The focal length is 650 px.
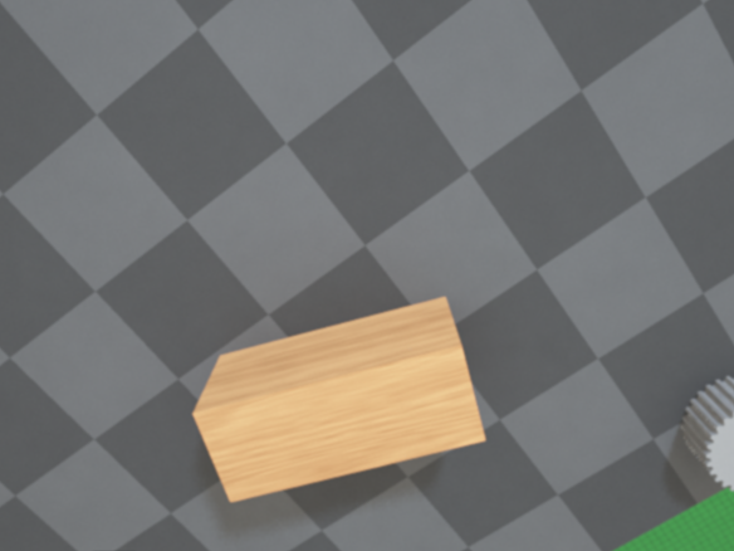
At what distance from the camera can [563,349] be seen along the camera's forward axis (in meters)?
0.281

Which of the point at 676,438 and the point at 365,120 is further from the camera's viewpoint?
the point at 676,438

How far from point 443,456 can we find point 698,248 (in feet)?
0.464

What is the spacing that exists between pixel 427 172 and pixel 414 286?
0.047m

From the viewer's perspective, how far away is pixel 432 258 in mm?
268

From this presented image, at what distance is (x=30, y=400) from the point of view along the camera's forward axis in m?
0.288

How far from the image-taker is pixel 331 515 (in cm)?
30.9

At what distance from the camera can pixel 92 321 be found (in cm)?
27.6

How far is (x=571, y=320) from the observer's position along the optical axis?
27.7 centimetres

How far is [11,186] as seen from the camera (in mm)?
258

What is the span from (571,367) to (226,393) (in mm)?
147

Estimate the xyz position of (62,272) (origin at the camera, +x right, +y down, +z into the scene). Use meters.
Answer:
(-0.125, -0.001, 0.269)

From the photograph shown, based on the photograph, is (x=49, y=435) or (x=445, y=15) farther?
(x=49, y=435)

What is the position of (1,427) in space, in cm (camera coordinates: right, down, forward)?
(-16.3, 6.8, 29.3)

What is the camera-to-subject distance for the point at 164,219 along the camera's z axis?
0.262 metres

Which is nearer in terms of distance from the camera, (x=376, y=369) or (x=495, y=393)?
(x=376, y=369)

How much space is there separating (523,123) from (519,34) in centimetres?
3.2
